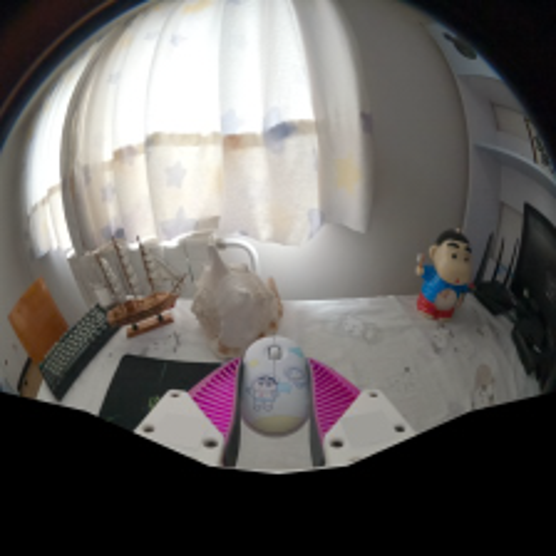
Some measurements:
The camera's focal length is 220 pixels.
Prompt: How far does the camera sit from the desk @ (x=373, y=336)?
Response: 42.9 centimetres.

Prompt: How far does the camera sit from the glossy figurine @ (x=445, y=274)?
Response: 38.2 centimetres.

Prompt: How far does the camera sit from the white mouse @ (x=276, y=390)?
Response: 10.9 centimetres.

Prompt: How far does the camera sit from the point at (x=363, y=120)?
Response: 42.9 centimetres.

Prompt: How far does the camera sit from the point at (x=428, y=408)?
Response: 25.5 centimetres.

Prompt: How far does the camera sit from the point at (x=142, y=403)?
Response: 27.8 centimetres.

